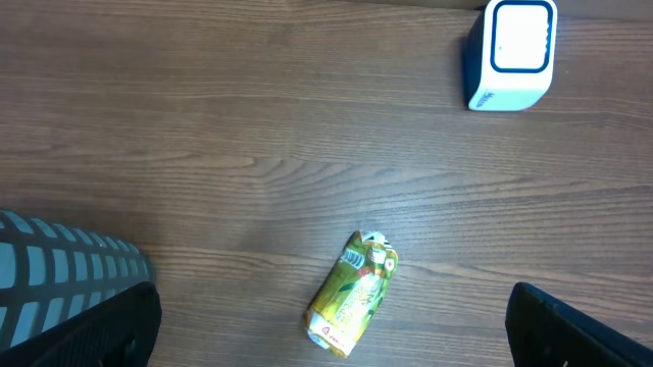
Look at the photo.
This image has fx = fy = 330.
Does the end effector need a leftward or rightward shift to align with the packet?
right
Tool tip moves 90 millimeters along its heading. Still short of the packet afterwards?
yes
